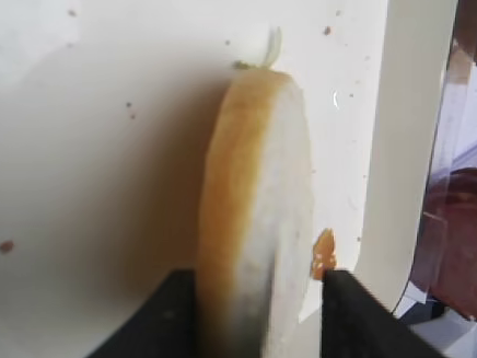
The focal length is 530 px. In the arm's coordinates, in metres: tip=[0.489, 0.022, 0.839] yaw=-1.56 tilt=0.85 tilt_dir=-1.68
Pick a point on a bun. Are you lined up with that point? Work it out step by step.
Bun: pixel (251, 242)
Going straight down, the gripper lands at: (127, 232)
Error right in the image ≈ -0.005 m (measured in the arm's xy plane; from this camera angle, the point appears right of the landing spot)
Error up in the image ≈ 0.020 m
Image right, in the arm's axes = (cos(yaw), sin(yaw)) = (cos(-1.56), sin(-1.56)) = (0.011, -1.000)
Image up, in the arm's axes = (-sin(yaw), cos(yaw)) = (1.000, 0.011)
Move = error right × image right + error up × image up = -0.005 × (0.011, -1.000) + 0.020 × (1.000, 0.011) = (0.020, 0.005) m
Target = tip + move = (0.489, 0.022) + (0.020, 0.005) = (0.509, 0.027) m
Distance to move = √(0.020² + 0.005²) = 0.021 m
Lined up (within 0.02 m)? 0.021 ≥ 0.02, so no
